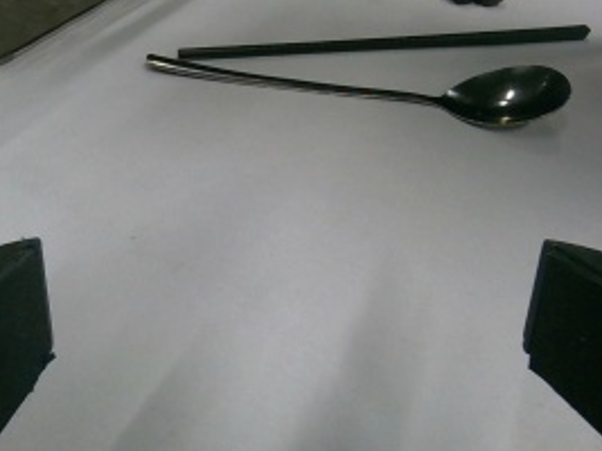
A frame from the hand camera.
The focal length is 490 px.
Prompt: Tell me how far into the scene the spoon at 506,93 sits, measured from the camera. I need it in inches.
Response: 8.8 inches

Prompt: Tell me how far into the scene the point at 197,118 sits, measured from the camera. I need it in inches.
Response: 7.7 inches

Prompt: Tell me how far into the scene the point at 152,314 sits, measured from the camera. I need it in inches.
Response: 5.5 inches

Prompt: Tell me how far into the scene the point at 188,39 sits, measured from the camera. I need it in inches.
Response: 9.1 inches

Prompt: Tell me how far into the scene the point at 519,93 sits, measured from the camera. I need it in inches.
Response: 8.8 inches

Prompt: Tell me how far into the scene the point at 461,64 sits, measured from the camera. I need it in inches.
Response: 10.3 inches

